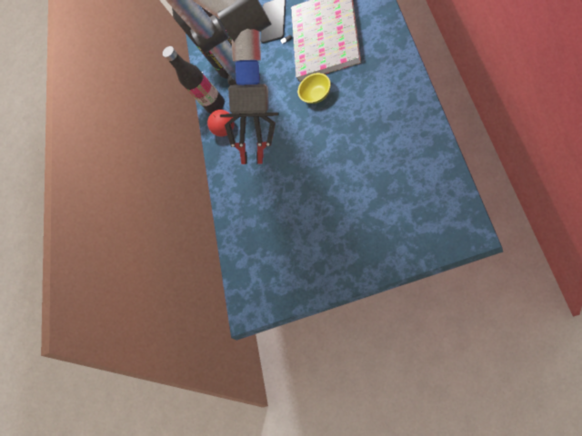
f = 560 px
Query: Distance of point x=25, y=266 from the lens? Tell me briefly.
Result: Point x=25, y=266 lies at roughly 2.65 metres from the camera.
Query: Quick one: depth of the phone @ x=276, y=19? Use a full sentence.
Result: The distance between the lens and the phone @ x=276, y=19 is 1.57 metres.
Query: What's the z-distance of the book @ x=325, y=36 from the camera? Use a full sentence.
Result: Judging by eye, the book @ x=325, y=36 is 1.45 metres from the camera.
